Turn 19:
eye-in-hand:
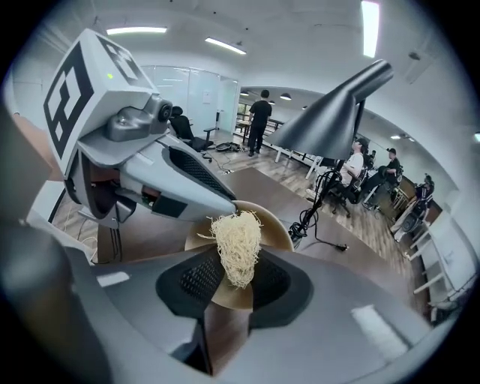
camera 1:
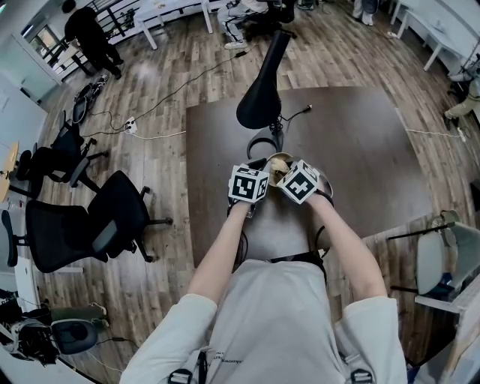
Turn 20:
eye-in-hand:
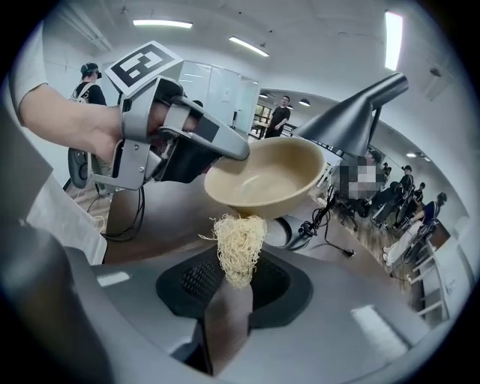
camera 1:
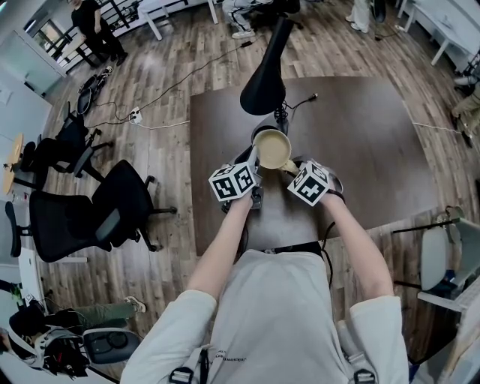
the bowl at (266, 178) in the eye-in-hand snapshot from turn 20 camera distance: 145mm
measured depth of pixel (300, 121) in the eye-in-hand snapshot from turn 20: 3593mm
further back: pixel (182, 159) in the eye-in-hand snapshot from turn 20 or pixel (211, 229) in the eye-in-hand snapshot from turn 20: pixel (211, 229) in the eye-in-hand snapshot from turn 20
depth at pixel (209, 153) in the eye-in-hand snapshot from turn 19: 2630mm
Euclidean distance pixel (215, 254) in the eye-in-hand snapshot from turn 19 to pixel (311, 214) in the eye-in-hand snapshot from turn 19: 294mm
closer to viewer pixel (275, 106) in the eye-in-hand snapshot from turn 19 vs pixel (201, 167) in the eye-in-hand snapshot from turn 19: pixel (201, 167) in the eye-in-hand snapshot from turn 19
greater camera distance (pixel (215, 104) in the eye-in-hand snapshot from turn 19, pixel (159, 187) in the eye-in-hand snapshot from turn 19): pixel (215, 104) in the eye-in-hand snapshot from turn 19
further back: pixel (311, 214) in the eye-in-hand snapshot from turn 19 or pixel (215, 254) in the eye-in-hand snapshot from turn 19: pixel (311, 214) in the eye-in-hand snapshot from turn 19
